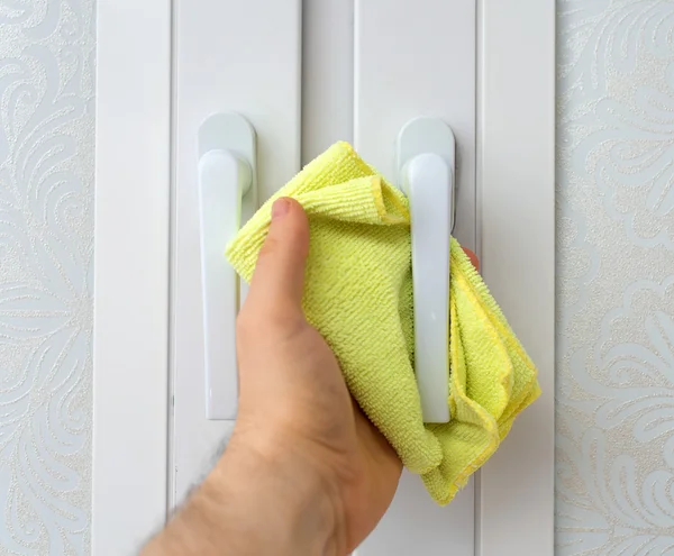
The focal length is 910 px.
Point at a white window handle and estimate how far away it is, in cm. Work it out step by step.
Pixel: (429, 253)
Opposite edges: (425, 118), (434, 421)
Apparent size = sqrt((434 - 425)**2 + (421 - 118)**2) = 303 px
True size ~ 15.5 cm
Distance from the camera = focal length * true size / apparent size = 910 * 15.5 / 303 = 46.6 cm
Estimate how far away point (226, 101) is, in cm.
50.5
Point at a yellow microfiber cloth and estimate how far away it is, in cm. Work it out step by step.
Pixel: (384, 321)
Opposite edges: (300, 173), (489, 456)
Apparent size = sqrt((489 - 300)**2 + (456 - 173)**2) = 340 px
True size ~ 17.1 cm
Distance from the camera = focal length * true size / apparent size = 910 * 17.1 / 340 = 45.8 cm
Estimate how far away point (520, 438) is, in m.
0.516
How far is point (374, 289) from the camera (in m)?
0.457
